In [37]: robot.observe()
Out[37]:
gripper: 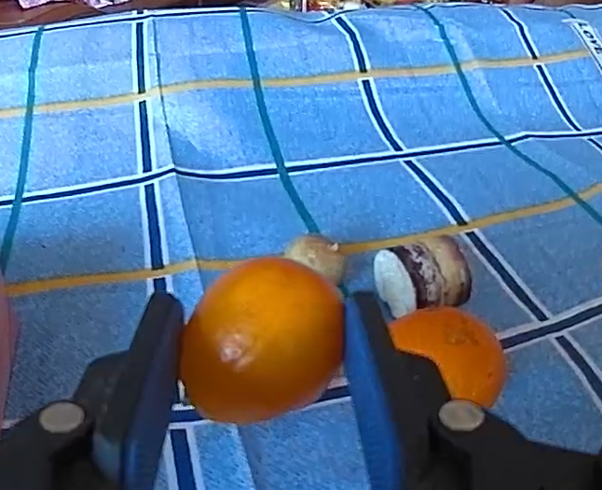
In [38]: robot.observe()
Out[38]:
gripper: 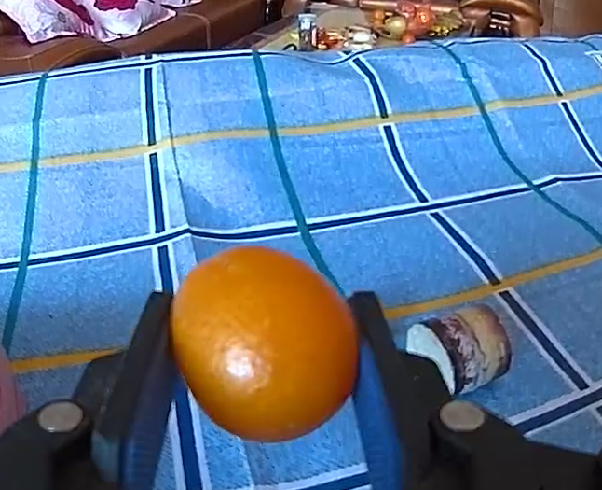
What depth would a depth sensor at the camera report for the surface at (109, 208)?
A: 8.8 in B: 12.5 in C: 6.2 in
B
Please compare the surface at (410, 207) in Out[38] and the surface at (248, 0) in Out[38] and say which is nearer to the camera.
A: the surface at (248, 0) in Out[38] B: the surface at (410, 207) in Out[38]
B
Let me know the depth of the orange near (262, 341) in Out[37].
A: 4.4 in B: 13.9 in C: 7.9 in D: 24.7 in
A
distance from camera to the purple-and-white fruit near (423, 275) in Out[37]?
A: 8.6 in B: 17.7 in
A
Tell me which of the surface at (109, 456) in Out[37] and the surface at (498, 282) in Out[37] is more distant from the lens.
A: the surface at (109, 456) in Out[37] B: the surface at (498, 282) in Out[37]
B
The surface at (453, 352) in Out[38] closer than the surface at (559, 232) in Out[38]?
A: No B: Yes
B
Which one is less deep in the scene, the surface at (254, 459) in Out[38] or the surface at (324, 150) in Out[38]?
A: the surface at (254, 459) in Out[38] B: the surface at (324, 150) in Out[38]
A
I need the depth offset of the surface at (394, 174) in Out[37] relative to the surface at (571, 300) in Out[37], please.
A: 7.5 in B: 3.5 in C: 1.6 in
B
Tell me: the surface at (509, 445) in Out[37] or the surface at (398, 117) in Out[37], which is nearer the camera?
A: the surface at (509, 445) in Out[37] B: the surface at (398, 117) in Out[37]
A
